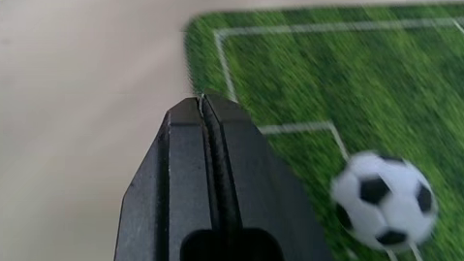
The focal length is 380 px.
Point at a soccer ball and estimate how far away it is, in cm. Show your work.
Location: (386, 202)
Edges: (356, 239), (414, 165)
Apparent size = √((414 - 356)² + (239 - 165)²) = 94 px
Actual size ≈ 2.4 cm
Distance = focal length · actual size / apparent size = 380 · 2.4 / 94 = 9.7 cm
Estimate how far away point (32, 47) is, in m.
0.158
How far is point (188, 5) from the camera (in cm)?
17.5
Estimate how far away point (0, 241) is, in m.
0.106
